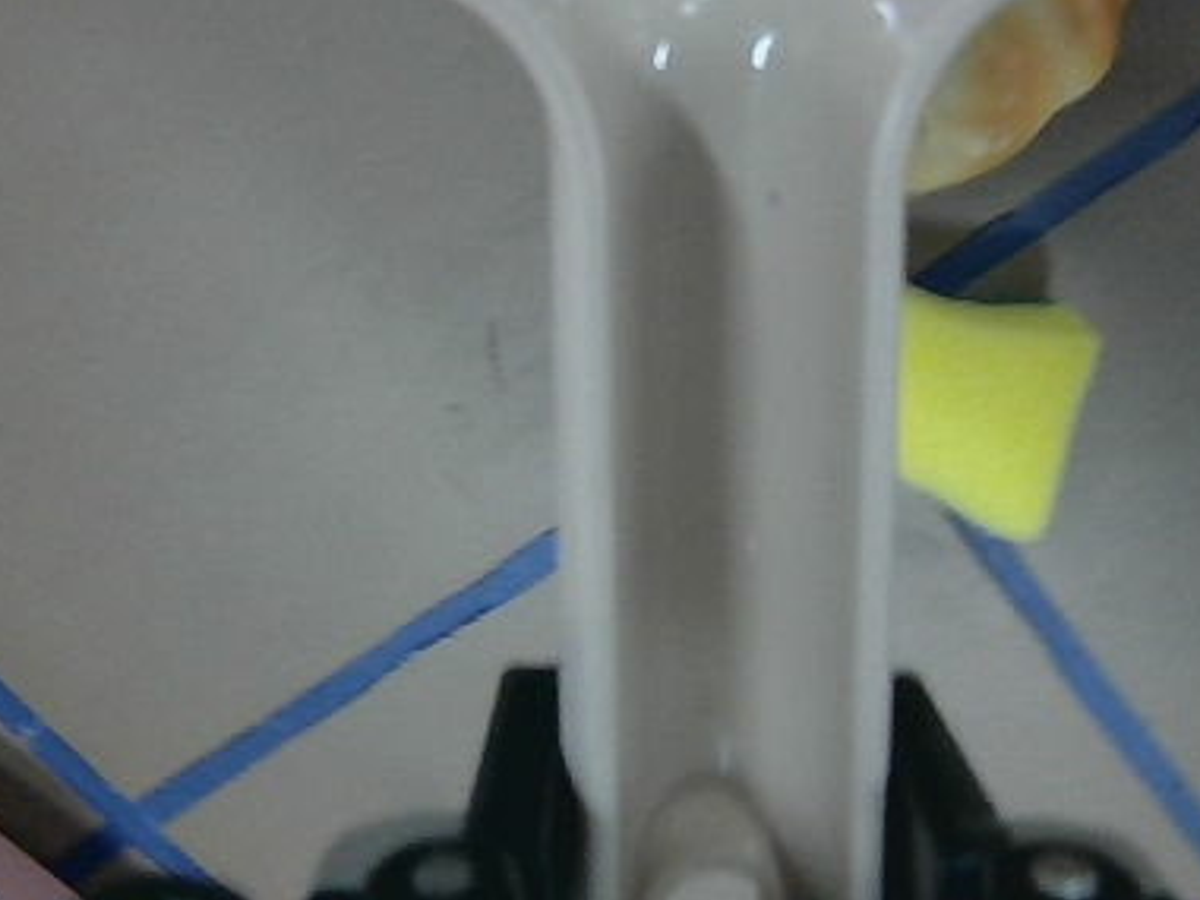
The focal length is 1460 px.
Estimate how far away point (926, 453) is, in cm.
30.4
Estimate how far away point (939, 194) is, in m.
0.339
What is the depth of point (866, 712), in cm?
13.2
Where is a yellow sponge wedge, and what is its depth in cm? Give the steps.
Pixel: (996, 374)
Edge pixels: (979, 525), (1003, 309)
Size in pixels = √((1003 − 979)² + (525 − 309)²) = 217 px
Actual size ≈ 4.6 cm
Depth = focal length × actual size ÷ size in pixels = 1460 × 4.6 ÷ 217 = 30.9 cm
